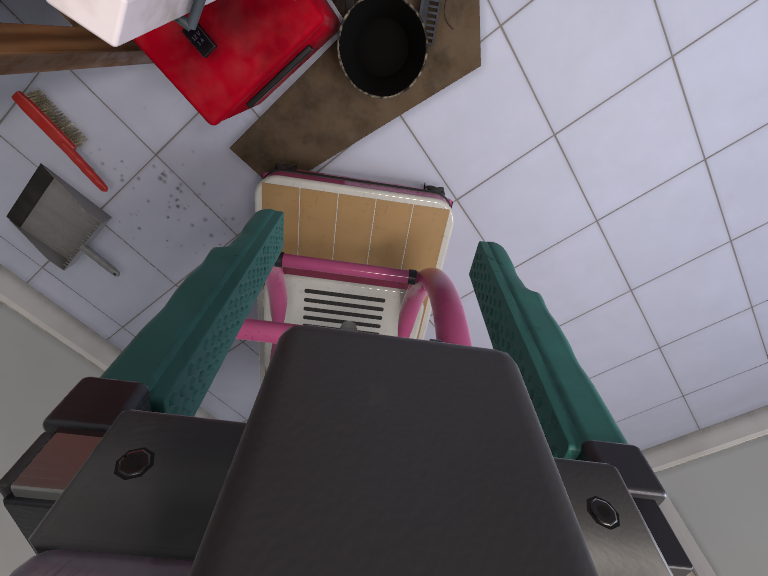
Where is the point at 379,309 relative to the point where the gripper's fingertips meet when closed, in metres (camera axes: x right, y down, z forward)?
(-0.010, 0.075, 0.861)

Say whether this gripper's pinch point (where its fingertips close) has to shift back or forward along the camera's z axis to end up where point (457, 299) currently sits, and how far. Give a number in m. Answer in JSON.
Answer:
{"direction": "forward", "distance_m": 0.428}

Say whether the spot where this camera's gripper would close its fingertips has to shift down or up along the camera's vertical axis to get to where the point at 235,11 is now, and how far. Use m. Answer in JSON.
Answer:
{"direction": "up", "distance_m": 0.454}

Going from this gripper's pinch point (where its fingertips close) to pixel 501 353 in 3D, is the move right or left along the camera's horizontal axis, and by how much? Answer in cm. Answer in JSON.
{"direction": "right", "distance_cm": 1.7}

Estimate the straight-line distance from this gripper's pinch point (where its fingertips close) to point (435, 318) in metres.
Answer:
0.42

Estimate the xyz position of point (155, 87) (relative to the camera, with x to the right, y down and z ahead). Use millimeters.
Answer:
(-585, -513, 1009)

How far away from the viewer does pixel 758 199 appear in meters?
1.14

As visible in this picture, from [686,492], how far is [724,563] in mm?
244

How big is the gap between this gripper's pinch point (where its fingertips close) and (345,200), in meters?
0.82

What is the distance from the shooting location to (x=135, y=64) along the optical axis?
907 millimetres

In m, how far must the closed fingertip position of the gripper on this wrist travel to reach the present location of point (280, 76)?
0.78

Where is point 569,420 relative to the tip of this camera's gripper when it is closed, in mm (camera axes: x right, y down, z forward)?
(43, 48, -80)

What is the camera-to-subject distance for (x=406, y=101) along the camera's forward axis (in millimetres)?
1006

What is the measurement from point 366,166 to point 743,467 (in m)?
1.78

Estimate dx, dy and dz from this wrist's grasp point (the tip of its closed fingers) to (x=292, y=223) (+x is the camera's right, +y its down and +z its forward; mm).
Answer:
(-228, -143, 823)

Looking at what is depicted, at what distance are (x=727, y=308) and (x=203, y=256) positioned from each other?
174.9 cm

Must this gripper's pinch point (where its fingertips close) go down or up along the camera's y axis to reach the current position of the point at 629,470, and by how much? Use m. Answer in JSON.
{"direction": "down", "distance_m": 0.054}

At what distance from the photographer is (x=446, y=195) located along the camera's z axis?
1.15m

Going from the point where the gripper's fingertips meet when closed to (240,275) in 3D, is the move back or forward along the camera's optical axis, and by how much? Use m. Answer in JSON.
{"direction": "back", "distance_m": 0.052}

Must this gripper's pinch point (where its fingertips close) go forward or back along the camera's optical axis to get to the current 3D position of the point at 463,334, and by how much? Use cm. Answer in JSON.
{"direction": "forward", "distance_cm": 36.3}
